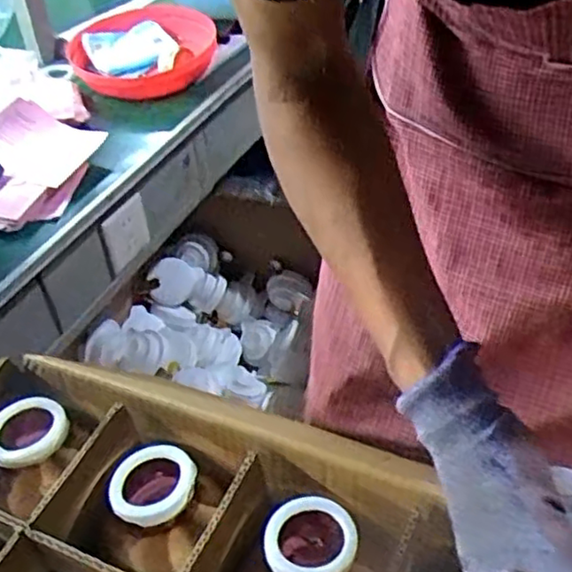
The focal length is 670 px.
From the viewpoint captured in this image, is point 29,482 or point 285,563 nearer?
point 285,563

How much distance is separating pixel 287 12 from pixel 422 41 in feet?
0.430

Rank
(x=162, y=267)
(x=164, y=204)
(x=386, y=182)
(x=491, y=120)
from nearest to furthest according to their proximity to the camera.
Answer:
(x=386, y=182) → (x=491, y=120) → (x=164, y=204) → (x=162, y=267)

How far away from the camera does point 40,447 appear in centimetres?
48.2

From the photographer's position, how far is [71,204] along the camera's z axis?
2.658ft

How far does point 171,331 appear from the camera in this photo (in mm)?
1161

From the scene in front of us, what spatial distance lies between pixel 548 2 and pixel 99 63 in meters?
0.945

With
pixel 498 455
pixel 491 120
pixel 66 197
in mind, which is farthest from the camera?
pixel 66 197

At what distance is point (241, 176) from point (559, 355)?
83.4cm

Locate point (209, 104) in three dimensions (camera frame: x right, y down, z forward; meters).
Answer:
(-0.116, -0.276, 1.025)

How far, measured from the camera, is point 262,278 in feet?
4.308

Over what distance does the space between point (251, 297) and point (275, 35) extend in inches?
37.49

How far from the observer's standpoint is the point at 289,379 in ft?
3.578

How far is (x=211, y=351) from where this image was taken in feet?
3.898

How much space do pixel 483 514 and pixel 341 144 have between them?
0.677ft

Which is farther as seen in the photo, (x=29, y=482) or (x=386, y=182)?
(x=29, y=482)

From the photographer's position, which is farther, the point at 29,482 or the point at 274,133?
the point at 29,482

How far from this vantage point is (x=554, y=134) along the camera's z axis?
0.444m

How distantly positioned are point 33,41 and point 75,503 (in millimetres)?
872

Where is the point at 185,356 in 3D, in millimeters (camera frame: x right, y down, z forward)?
(-172, 120, 1153)

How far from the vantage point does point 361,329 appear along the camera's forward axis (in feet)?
1.980

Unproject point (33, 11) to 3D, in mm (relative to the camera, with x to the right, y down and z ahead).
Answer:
(-409, -445, 1092)

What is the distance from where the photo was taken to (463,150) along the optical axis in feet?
1.572
